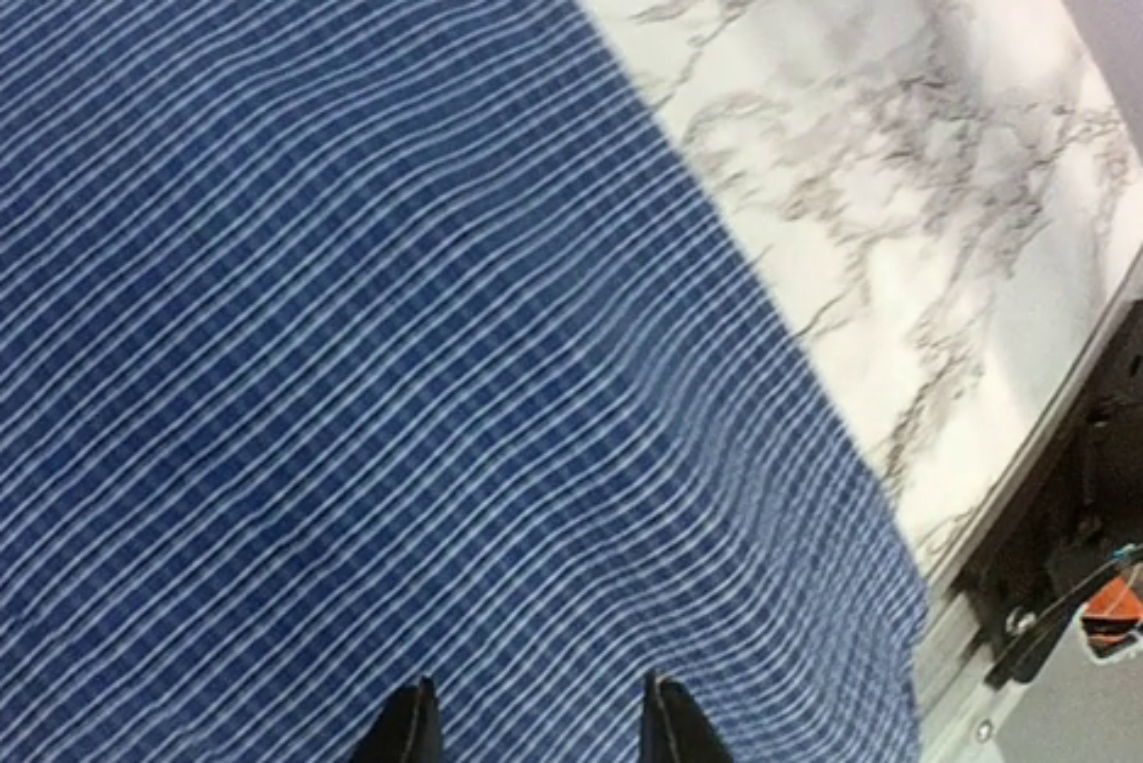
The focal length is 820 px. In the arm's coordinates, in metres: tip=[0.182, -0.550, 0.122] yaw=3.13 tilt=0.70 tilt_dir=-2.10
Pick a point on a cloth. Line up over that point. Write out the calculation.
Cloth: at (257, 337)
Where the gripper would land: (374, 581)
Gap right in the image ≈ -0.029 m
Gap up in the image ≈ 0.059 m
Image right, in the arm's axes = (cos(yaw), sin(yaw)) = (cos(3.13), sin(3.13)) = (-1.000, 0.012)
Image up, in the arm's axes = (-sin(yaw), cos(yaw)) = (-0.012, -1.000)
Move = gap right * image right + gap up * image up = -0.029 * (-1.000, 0.012) + 0.059 * (-0.012, -1.000) = (0.028, -0.059) m
New position = tip + move = (0.182, -0.550) + (0.028, -0.059) = (0.210, -0.609) m
Distance to move = sqrt(0.028^2 + (-0.059)^2) = 0.065 m
Lined up already (within 0.02 m)? 0.065 >= 0.02, so no
